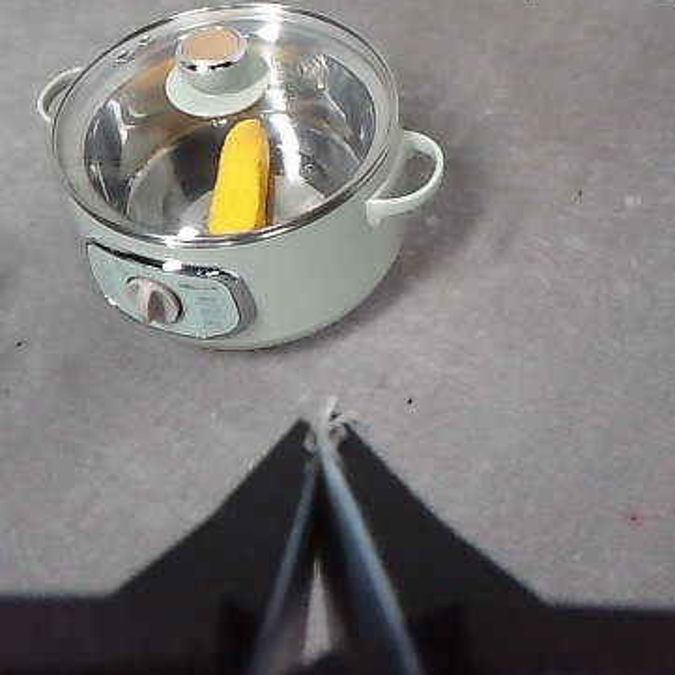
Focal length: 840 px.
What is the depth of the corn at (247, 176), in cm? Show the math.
Physical size ≈ 3.9 cm
Edge pixels: (217, 176), (270, 176)
Apparent size = 270 - 217 = 53 px
Depth = focal length × physical size / apparent size = 840 × 3.9 / 53 = 61.8 cm
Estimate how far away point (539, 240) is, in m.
0.655
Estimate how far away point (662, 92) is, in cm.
73.8
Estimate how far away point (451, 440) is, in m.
0.561
